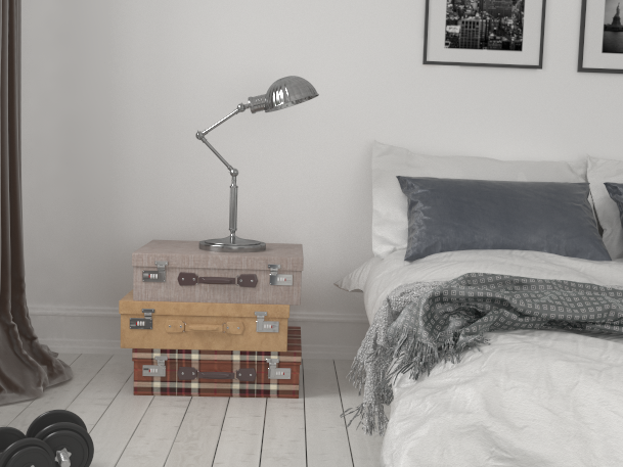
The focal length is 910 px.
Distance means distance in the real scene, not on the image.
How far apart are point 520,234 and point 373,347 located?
1.11 metres

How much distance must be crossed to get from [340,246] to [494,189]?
839 millimetres

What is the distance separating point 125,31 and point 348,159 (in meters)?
1.14

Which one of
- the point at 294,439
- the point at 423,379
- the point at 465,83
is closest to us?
the point at 423,379

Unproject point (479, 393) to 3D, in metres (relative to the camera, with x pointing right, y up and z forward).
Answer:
(0.36, -0.34, 1.91)

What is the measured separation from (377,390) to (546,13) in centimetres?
224

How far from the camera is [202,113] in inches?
162

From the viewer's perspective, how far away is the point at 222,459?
2.81 metres

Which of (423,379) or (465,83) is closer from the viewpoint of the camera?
(423,379)

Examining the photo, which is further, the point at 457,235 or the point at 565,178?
the point at 565,178

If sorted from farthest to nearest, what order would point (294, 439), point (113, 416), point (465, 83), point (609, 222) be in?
point (465, 83)
point (609, 222)
point (113, 416)
point (294, 439)

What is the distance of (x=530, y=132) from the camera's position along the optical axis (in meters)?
4.14

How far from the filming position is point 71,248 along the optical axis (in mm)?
4152

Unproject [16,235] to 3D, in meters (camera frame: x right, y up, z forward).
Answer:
(-1.17, -0.01, 3.63)

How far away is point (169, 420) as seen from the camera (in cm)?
319

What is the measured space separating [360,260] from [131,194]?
1.08 meters

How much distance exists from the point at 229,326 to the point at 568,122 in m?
1.85

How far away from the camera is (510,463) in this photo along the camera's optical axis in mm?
1868

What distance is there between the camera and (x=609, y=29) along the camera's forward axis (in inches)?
161

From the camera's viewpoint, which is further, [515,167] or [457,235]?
[515,167]

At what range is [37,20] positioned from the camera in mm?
4057

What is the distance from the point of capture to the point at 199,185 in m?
4.14

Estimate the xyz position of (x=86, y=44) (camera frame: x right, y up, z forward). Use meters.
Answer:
(-1.00, 0.84, 4.07)
